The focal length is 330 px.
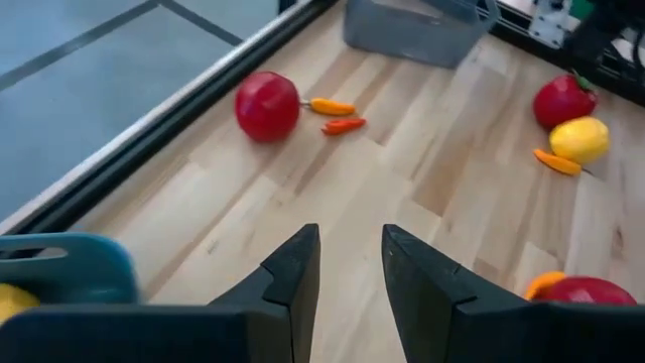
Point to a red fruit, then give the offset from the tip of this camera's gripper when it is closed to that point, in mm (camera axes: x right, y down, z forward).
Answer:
[267, 105], offset (-64, -94, 200)

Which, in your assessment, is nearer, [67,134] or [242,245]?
[242,245]

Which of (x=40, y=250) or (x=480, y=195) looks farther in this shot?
(x=480, y=195)

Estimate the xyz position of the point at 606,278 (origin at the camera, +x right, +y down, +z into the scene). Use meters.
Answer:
(0.288, 0.096, 0.330)

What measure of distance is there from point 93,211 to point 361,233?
0.786 ft

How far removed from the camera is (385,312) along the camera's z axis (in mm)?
279

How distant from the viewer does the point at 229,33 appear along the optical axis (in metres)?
1.75

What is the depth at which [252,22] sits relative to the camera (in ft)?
6.02

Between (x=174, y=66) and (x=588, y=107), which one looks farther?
(x=174, y=66)

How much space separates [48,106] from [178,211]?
4.876 feet

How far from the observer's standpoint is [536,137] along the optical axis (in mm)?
422

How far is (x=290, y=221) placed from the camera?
1.010ft

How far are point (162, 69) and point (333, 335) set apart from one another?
163.8 cm

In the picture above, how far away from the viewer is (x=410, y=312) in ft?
0.26

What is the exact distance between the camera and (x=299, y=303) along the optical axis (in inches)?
2.51

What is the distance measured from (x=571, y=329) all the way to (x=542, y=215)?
38.8 centimetres

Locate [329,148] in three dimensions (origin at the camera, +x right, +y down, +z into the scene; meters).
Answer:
(0.005, -0.039, 0.359)

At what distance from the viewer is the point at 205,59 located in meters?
1.61
